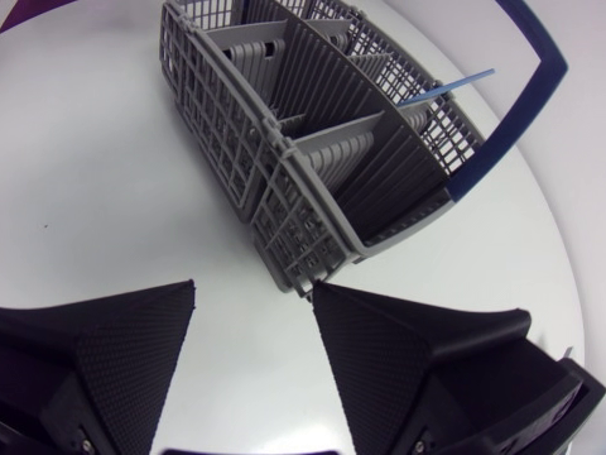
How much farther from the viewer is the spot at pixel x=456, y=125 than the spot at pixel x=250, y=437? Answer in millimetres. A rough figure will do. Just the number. 26
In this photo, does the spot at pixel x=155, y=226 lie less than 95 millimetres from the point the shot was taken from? No
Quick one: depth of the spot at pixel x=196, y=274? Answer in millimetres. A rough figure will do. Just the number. 193
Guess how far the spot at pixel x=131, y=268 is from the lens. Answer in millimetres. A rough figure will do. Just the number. 179
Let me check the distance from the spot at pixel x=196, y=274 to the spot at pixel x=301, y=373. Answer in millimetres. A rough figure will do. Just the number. 105
